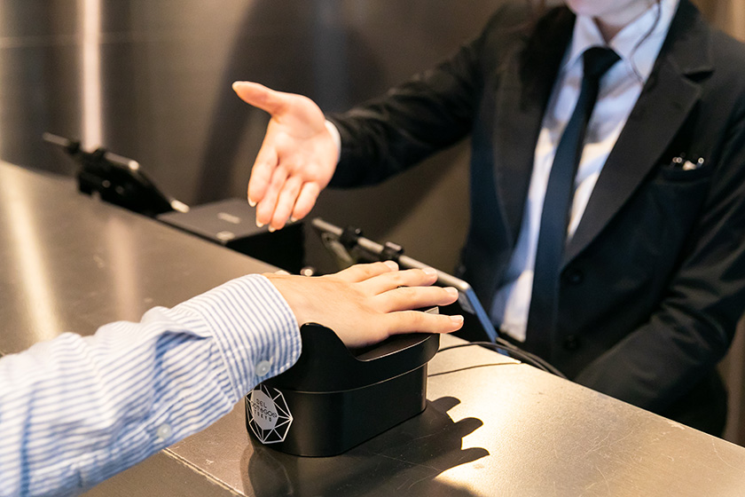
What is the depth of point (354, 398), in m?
0.70
